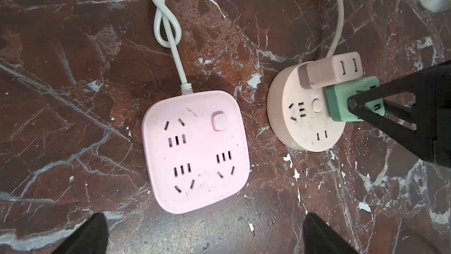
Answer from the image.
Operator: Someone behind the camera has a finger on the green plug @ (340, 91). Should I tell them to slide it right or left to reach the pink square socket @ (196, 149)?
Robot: left
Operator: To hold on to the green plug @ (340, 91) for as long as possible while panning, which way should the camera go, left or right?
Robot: right
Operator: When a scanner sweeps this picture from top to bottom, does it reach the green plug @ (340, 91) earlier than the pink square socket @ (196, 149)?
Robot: yes
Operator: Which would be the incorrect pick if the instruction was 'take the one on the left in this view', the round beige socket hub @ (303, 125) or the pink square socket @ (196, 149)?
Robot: the round beige socket hub
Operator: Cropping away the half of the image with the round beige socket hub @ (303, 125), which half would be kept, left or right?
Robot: left
